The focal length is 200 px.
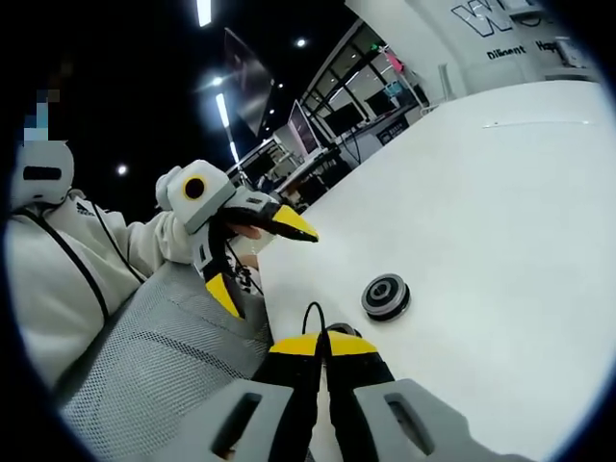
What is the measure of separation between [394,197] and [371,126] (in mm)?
2015

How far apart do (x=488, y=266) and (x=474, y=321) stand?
0.051 meters

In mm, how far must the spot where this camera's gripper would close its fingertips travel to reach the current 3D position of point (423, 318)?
81

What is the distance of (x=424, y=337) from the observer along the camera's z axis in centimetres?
12.3

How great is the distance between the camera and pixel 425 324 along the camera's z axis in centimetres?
13.0

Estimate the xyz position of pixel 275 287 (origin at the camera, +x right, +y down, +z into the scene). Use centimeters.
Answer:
(-7.4, 9.1, 35.7)

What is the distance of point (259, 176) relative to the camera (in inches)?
150.17

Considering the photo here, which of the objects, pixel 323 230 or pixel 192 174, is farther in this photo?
pixel 323 230

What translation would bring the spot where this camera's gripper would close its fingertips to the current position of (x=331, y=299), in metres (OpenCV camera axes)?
(0.013, 0.012, 0.107)

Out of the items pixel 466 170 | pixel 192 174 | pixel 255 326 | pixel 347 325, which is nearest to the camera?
pixel 347 325

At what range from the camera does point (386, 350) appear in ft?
0.444

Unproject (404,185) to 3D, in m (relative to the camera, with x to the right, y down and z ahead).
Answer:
(0.161, -0.095, 0.342)

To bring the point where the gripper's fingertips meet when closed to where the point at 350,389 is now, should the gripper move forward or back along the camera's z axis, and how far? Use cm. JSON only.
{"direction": "back", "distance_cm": 7.2}

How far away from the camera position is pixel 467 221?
17.4 centimetres

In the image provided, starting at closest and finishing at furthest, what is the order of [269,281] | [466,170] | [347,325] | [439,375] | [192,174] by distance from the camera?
[439,375] < [347,325] < [192,174] < [466,170] < [269,281]

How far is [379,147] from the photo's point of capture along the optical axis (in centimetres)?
200.8

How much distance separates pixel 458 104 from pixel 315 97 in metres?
4.642

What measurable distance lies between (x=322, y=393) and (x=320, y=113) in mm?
5407

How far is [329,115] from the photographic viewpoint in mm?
2425

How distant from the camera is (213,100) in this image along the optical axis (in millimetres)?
2505

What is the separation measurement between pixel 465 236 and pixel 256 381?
20.6 centimetres

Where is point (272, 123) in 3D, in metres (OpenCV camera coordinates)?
(-1.183, -3.055, 4.810)

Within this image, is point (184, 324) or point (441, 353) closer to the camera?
point (441, 353)

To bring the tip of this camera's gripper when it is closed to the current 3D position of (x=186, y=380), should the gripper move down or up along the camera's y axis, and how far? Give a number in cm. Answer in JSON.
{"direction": "down", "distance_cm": 8.2}

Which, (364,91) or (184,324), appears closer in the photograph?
(184,324)

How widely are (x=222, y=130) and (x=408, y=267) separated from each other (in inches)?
183.57

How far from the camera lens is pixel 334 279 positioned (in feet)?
0.860
